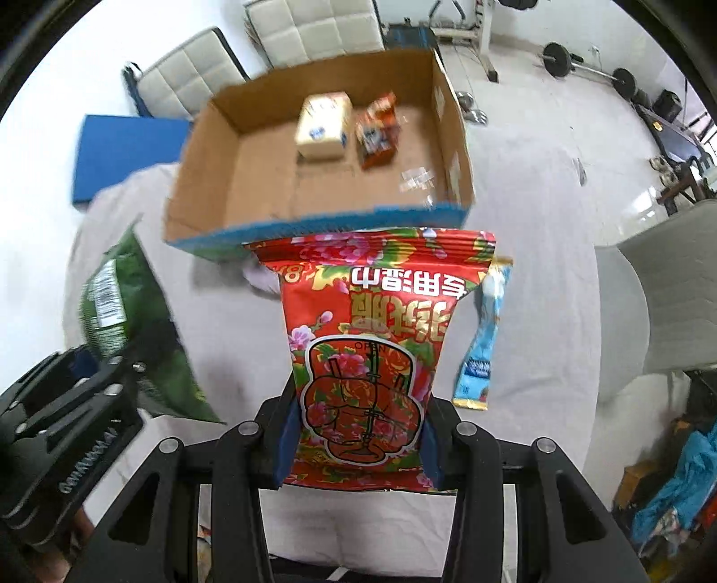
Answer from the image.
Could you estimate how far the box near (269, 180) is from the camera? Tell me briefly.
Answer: Close to 36.6 centimeters.
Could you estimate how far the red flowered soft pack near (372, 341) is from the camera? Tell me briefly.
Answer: Close to 8.3 centimeters.
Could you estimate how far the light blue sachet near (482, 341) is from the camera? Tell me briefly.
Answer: Close to 29.1 centimeters.
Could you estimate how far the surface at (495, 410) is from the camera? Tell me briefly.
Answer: Close to 28.0 centimeters.
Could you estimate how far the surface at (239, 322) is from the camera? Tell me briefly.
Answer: Close to 35.0 centimeters.
